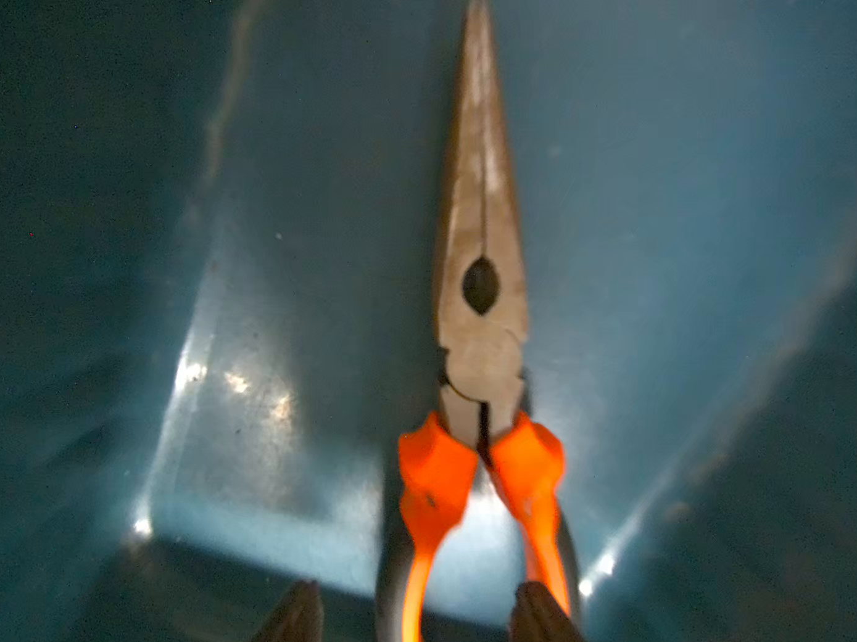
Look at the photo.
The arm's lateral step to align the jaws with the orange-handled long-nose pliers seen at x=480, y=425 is 0.014 metres to the right.
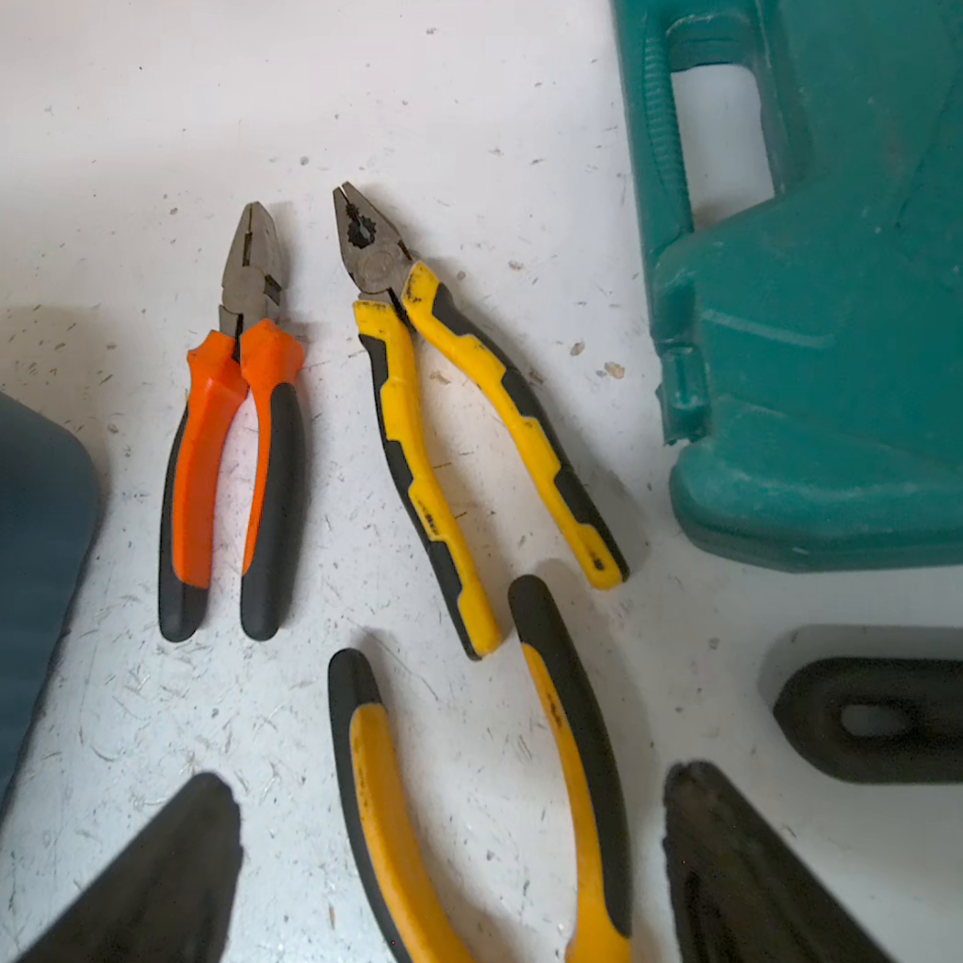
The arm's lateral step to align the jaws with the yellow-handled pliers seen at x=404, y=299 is 0.018 metres to the left.
